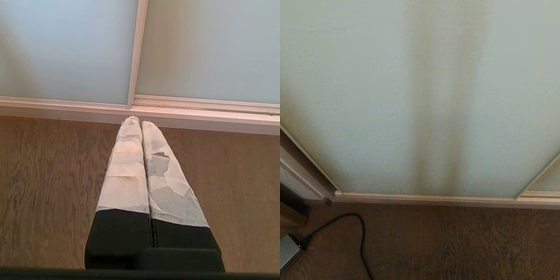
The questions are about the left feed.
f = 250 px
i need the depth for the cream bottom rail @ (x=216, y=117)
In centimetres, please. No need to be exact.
Roughly 76 centimetres.
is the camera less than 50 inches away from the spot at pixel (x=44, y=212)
yes
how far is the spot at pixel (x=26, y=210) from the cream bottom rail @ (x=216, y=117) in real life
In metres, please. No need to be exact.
Best guess: 0.59 metres.
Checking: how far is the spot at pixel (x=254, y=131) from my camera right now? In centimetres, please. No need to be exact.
82 centimetres from the camera.
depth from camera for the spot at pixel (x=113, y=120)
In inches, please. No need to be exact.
31 inches from the camera.
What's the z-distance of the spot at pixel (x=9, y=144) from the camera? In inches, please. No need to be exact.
Its depth is about 28 inches.
